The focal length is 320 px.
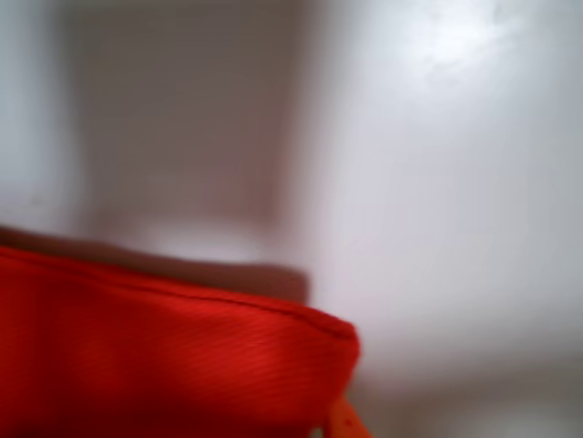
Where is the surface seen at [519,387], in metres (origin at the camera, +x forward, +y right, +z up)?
(0.117, 0.086, -0.061)

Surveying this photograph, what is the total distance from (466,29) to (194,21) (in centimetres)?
6.0

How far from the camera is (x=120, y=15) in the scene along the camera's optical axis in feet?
0.23

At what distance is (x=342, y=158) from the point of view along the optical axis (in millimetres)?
84

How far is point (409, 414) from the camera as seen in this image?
125 millimetres

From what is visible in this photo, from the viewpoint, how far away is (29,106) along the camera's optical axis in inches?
3.16

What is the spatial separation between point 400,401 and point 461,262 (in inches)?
2.50

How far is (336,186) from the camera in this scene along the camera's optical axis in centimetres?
8.7

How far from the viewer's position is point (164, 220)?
0.09 m

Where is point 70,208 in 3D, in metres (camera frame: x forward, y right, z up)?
(0.091, -0.063, 0.004)

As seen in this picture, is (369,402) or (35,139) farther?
(369,402)

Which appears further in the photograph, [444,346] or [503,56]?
[444,346]

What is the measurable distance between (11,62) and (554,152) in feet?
0.45

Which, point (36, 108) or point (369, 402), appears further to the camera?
point (369, 402)

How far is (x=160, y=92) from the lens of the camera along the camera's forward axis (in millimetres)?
77

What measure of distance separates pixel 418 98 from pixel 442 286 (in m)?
0.06

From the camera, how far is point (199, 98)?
3.04 inches

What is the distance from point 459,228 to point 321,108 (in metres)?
0.05

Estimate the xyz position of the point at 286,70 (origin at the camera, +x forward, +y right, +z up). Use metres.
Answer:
(0.074, -0.001, 0.036)

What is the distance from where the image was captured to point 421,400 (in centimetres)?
12.2

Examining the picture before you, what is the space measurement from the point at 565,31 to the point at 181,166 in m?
0.10
